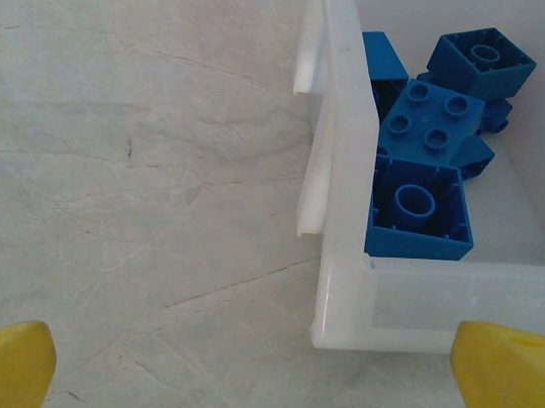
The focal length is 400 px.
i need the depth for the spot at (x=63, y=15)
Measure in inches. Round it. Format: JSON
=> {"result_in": 10}
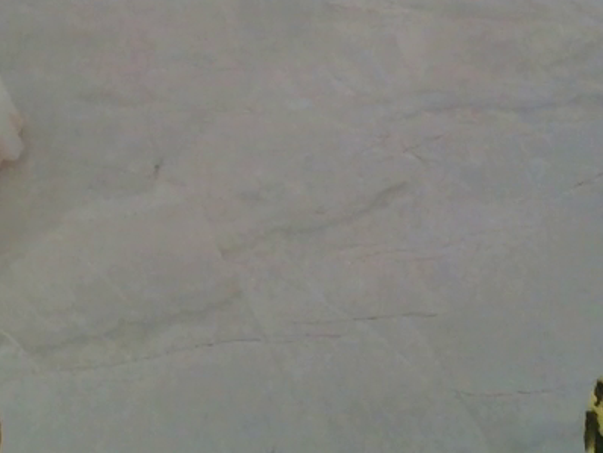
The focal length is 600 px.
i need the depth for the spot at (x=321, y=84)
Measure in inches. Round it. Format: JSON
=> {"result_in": 13}
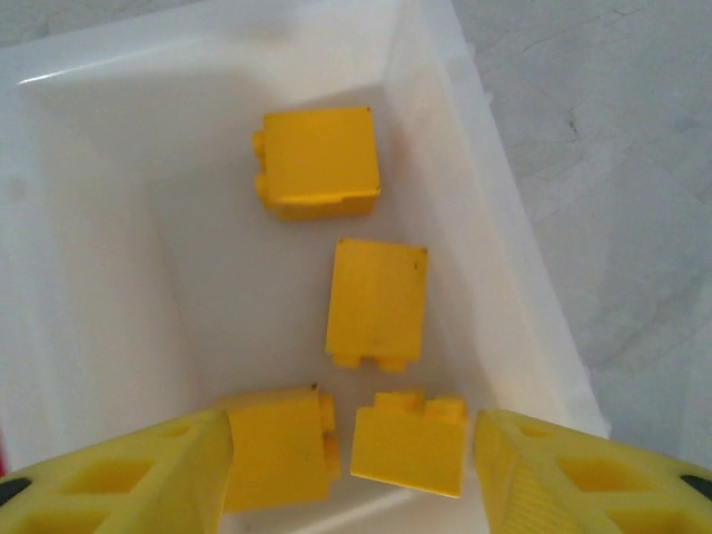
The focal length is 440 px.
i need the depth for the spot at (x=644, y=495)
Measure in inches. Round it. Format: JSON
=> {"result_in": 2}
